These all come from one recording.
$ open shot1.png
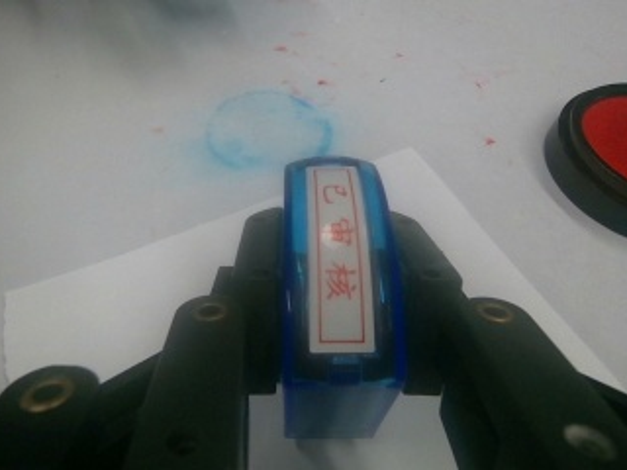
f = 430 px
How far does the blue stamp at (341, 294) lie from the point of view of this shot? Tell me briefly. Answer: Around 3.1 inches.
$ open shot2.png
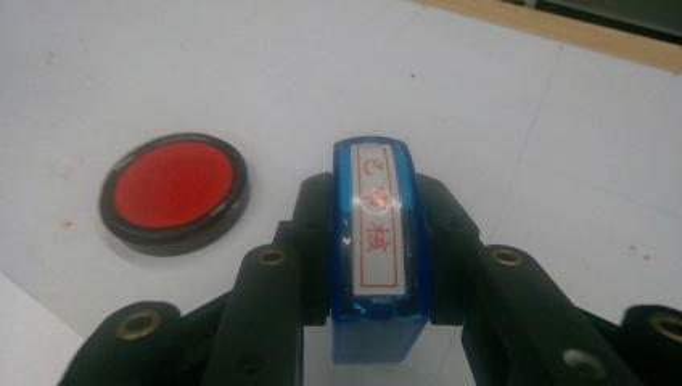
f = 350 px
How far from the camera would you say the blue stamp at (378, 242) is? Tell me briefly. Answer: Depth: 3.3 inches.
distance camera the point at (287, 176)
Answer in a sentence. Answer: It's roughly 7.4 inches from the lens.
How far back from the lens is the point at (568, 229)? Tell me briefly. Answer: Roughly 6.7 inches from the viewpoint.
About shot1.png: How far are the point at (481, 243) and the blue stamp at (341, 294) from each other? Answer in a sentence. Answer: The distance is about 3.1 inches.
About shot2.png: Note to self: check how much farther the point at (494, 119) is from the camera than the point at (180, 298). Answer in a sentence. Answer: My estimate is 2.9 inches.
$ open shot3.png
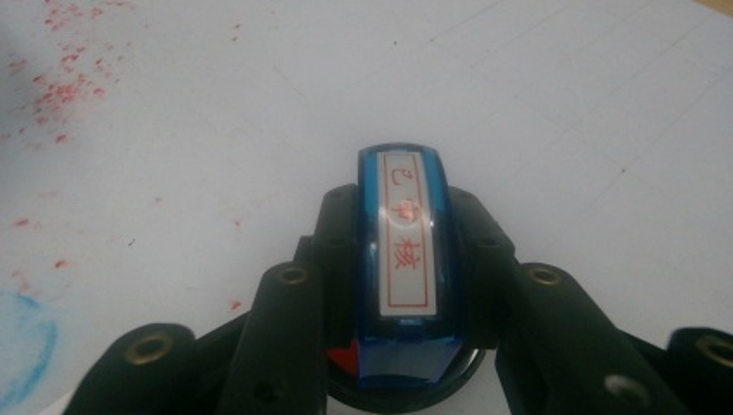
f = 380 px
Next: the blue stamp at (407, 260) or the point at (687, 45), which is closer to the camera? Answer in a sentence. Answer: It looks like the blue stamp at (407, 260) is nearer.
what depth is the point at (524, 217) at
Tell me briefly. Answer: Depth: 6.0 inches.
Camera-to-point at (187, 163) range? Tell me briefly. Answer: 6.6 inches from the camera.
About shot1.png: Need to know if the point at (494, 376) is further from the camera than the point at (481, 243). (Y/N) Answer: N
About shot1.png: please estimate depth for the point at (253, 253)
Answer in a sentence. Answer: That's 3.3 inches.
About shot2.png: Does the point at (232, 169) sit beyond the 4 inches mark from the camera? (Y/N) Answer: Y
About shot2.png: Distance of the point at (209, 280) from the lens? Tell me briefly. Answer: Looks like 6.0 inches.
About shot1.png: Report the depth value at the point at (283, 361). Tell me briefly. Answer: About 3.0 inches from the camera.
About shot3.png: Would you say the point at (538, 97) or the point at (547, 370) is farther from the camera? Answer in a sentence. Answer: The point at (538, 97) is deeper.
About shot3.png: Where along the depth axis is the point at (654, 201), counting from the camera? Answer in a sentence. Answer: That's 6.2 inches.
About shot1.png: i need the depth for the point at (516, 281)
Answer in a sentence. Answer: It's roughly 5.3 inches from the lens.
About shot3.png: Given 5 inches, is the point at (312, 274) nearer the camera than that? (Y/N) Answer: Y
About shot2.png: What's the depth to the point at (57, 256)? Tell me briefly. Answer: 6.2 inches or so.
